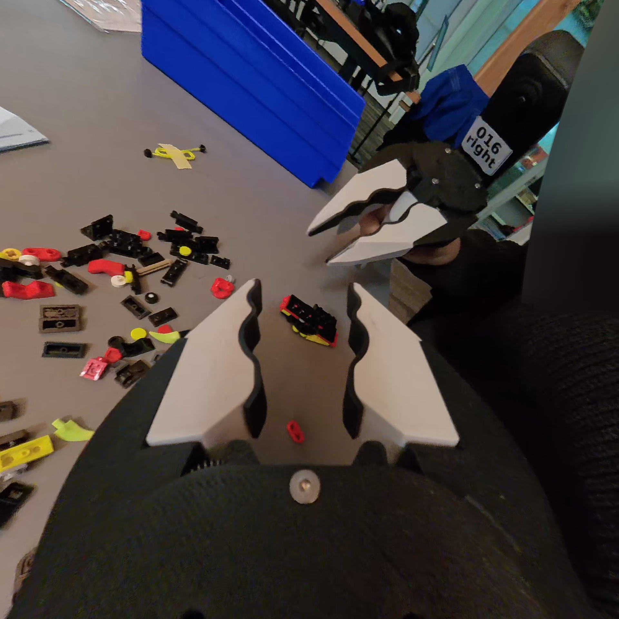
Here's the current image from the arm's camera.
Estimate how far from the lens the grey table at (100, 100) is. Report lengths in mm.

Approx. 250 millimeters.

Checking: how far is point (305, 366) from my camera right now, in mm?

Approx. 223 millimeters.

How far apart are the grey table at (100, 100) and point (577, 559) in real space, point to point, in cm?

Approx. 48.7 centimeters.

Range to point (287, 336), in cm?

Approx. 22.9 centimeters.

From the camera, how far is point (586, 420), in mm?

Approx. 153 millimeters.

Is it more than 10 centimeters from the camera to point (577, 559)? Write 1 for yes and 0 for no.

1

